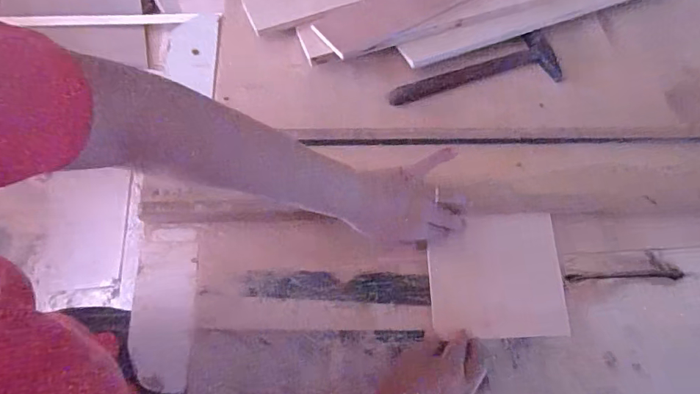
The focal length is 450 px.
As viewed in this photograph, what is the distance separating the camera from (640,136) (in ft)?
1.97

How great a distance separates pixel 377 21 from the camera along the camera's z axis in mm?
669

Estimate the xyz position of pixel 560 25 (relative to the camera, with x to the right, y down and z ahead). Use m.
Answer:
(0.327, -0.266, 0.668)

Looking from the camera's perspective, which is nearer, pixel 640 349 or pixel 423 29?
pixel 640 349

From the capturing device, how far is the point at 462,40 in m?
0.66

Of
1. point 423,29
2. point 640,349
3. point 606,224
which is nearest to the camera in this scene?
point 640,349

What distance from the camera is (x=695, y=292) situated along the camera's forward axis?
1.788 feet

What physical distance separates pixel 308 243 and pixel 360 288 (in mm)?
88

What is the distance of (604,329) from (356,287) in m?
0.32

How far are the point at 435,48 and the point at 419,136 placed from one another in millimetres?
146

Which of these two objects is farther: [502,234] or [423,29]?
[423,29]

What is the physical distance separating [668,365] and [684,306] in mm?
83

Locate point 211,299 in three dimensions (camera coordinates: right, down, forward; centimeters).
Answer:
(-16.7, 12.5, 57.9)

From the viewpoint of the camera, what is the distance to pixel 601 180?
595 mm

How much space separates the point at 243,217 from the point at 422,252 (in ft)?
0.77

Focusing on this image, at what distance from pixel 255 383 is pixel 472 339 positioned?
262 millimetres

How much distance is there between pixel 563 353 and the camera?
529mm

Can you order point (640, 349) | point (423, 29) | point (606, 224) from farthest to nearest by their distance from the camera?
point (423, 29), point (606, 224), point (640, 349)

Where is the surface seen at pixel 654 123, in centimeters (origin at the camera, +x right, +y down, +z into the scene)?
(44.2, -10.7, 61.4)

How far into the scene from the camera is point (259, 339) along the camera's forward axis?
1.850 feet

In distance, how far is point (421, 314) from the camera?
0.56m

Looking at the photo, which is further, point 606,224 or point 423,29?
point 423,29

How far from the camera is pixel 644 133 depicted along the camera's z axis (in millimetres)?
604
